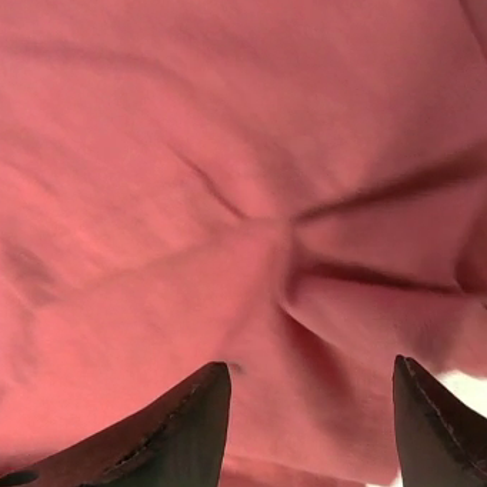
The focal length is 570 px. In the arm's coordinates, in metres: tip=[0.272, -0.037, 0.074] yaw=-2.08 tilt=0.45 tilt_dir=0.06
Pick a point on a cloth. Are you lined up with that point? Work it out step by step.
Cloth: at (300, 170)
Where the gripper would land: (333, 323)
Error right in the image ~ -0.012 m
Error up in the image ~ 0.042 m
Image right, in the arm's axes = (cos(yaw), sin(yaw)) = (cos(-2.08), sin(-2.08)) = (-0.487, -0.873)
Image up, in the arm's axes = (-sin(yaw), cos(yaw)) = (0.873, -0.487)
Move = error right * image right + error up * image up = -0.012 * (-0.487, -0.873) + 0.042 * (0.873, -0.487) = (0.043, -0.010) m
New position = tip + move = (0.272, -0.037) + (0.043, -0.010) = (0.315, -0.047) m
Length of the move = sqrt(0.043**2 + (-0.010)**2) = 0.044 m
Lined up (within 0.02 m)? 0.044 >= 0.02, so no
